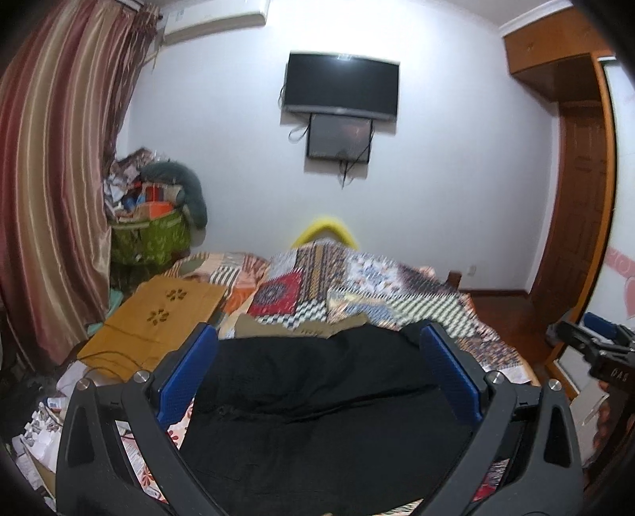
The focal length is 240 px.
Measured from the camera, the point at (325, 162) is 1.520 metres away.
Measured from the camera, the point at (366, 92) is 1.286 metres away.
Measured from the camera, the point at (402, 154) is 1.484 metres away.
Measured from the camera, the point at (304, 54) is 1.197 metres away.
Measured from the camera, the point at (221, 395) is 0.335 metres away.
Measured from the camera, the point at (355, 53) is 1.232 metres away.
